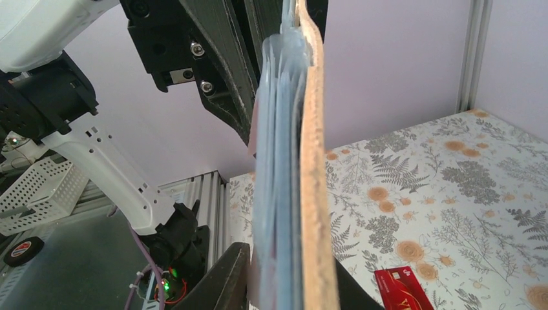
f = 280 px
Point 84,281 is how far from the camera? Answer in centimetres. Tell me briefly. The camera is separated from point 84,281 by 57.9 cm.
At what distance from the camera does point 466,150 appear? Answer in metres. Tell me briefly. Relative to the camera, point 466,150 sits at a depth of 0.628 m.
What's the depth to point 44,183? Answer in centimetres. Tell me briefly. Relative to the camera, point 44,183 sits at a depth of 96.5 cm.
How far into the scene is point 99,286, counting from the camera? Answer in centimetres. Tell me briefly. Seen from the camera, point 99,286 lies at a depth of 55.9 cm.
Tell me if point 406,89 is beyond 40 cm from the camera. Yes
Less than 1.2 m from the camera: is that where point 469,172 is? Yes
